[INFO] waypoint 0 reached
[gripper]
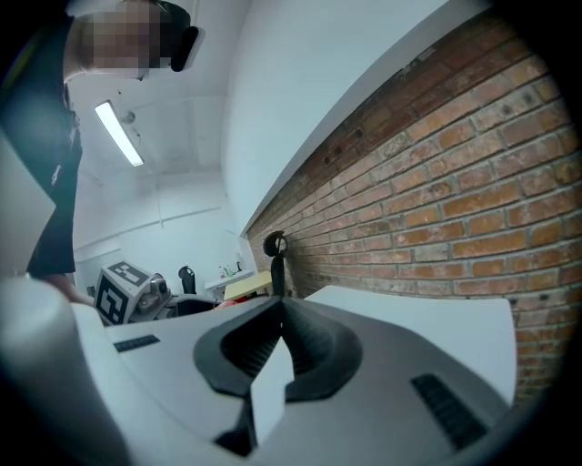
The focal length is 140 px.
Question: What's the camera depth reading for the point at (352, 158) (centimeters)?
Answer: 46.8

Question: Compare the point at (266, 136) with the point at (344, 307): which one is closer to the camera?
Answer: point at (344, 307)

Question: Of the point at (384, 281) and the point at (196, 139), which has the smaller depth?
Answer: point at (384, 281)

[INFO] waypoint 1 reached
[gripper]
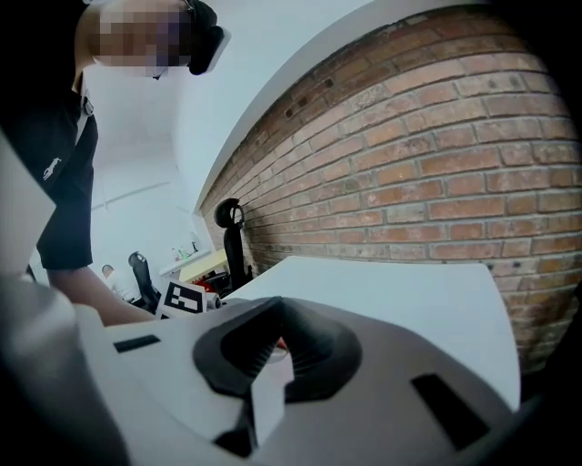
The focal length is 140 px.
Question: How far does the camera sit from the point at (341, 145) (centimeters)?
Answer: 37.5

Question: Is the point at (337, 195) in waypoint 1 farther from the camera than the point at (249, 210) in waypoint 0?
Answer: No.

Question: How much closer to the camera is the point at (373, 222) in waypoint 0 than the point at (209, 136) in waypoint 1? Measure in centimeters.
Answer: 21.2

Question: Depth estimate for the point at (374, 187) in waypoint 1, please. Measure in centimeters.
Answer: 35.7

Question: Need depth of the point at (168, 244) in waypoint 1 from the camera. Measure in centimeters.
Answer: 168.0

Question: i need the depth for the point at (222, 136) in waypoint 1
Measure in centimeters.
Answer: 57.6

